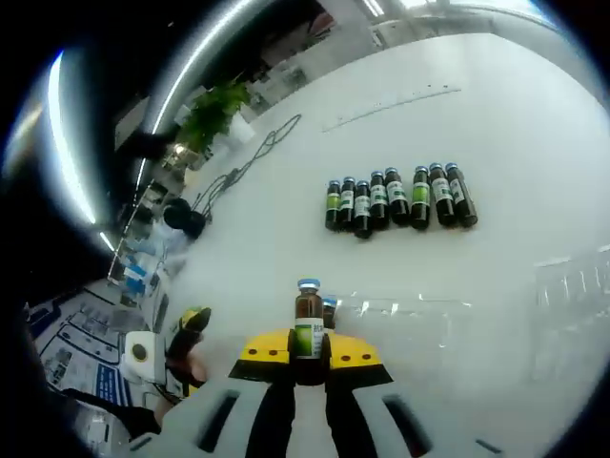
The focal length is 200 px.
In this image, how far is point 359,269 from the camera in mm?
189

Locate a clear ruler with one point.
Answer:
[391, 103]

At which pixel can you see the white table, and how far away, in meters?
(286, 239), 0.278 meters

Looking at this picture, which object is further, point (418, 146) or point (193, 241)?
point (193, 241)

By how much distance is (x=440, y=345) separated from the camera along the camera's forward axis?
11.2 cm

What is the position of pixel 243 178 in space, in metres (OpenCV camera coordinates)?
(-0.203, -0.156, 0.525)

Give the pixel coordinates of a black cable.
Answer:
(233, 177)

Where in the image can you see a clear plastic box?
(419, 320)

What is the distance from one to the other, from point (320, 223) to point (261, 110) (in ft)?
15.732

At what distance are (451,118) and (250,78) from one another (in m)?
5.237

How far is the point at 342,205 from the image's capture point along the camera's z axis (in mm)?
220

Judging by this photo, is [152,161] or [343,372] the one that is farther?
[152,161]

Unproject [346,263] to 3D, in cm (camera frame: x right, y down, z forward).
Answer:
(3.1, 2.9, 20.2)

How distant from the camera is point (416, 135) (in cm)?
22.7

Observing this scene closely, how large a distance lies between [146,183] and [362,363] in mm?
6834

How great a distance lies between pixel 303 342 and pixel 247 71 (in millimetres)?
5424

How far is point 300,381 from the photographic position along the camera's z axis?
0.093 metres

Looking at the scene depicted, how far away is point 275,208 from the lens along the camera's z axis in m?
0.337

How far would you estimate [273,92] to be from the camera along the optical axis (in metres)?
3.431

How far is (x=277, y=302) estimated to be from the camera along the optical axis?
0.753 feet

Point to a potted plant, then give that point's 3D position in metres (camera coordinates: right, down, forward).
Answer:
(214, 110), at (-0.374, -0.461, 0.575)

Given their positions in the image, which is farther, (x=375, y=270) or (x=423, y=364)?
(x=375, y=270)
